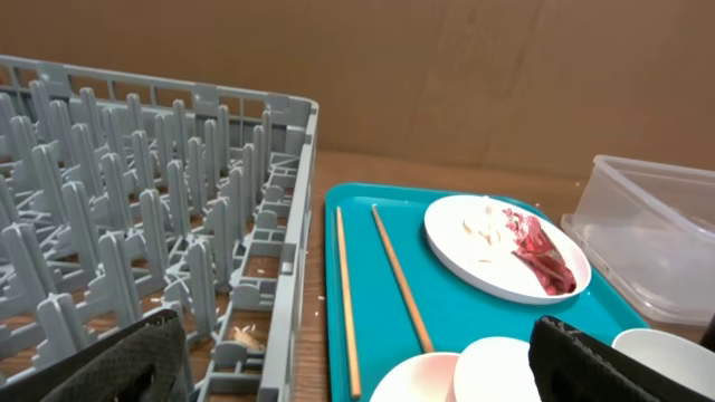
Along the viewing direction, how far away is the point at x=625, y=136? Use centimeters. Around 64.7 centimeters.
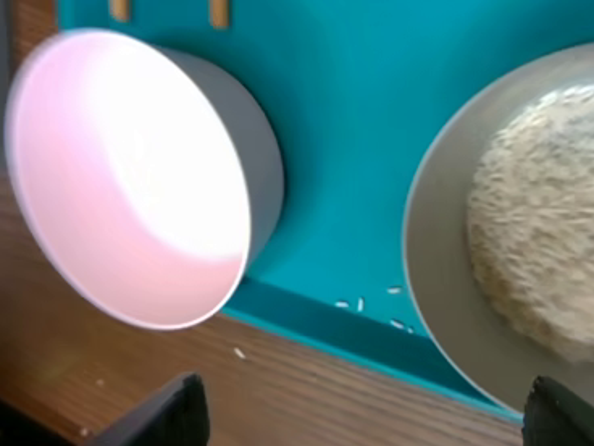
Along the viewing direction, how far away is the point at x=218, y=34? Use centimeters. Around 22.5 centimeters.
